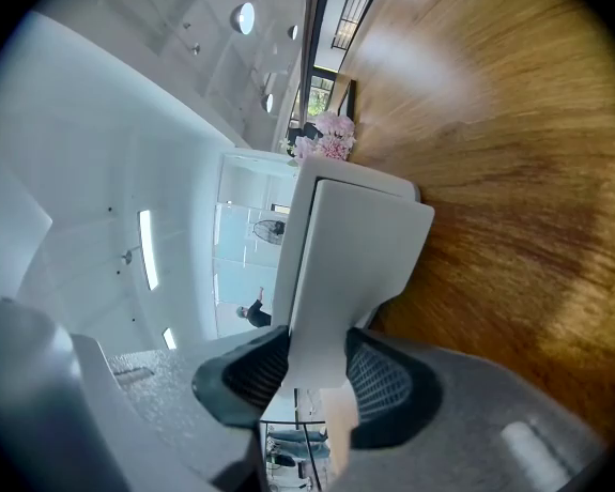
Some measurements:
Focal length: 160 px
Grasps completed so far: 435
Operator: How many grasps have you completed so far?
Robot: I have completed 435 grasps so far.
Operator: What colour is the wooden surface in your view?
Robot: The wooden surface is brown.
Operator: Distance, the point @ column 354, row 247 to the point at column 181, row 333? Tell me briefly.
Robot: Around 17.2 ft.
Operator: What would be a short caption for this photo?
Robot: Gripper holding a white panel indoors
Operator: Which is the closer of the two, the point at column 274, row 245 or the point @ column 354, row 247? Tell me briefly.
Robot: The point @ column 354, row 247 is nearer the lens.
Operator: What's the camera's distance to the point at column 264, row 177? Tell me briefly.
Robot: Roughly 11.4 ft.
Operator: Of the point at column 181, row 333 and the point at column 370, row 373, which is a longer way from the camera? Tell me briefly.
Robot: It would be the point at column 181, row 333.
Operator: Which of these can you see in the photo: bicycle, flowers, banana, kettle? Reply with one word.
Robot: Flowers
